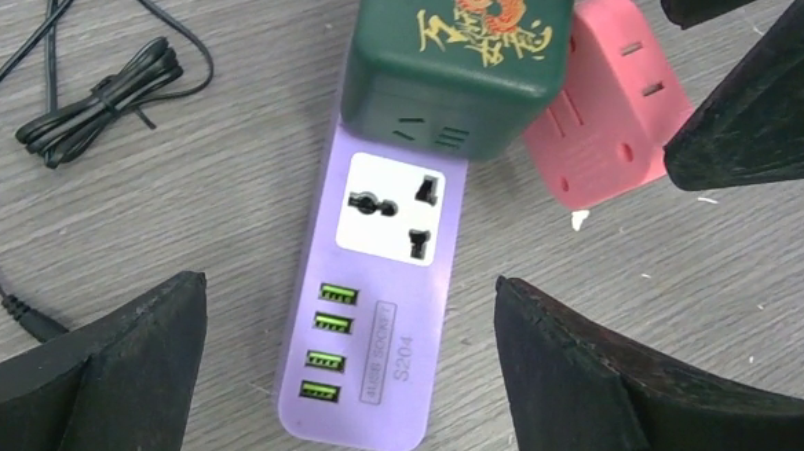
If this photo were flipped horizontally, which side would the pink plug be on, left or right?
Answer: Left
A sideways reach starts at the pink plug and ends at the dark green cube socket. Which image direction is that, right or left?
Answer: Left
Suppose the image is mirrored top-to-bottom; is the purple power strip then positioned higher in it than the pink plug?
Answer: Yes
